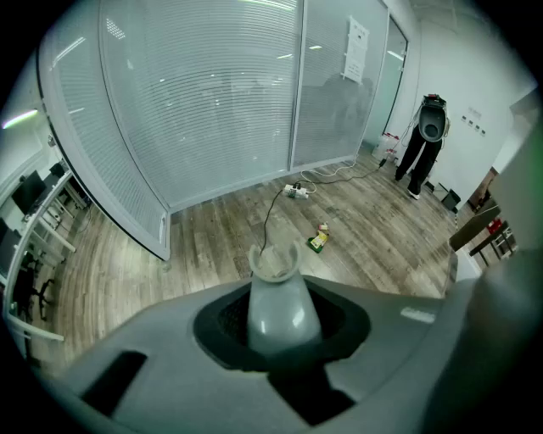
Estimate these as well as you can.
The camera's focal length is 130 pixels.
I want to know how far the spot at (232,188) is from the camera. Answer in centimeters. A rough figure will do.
122 cm
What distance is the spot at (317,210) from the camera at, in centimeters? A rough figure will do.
108 cm
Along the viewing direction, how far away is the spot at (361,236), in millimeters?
905 mm
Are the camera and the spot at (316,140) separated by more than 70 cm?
yes
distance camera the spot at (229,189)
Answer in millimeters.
1208 mm
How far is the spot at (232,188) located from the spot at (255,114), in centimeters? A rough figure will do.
70 cm
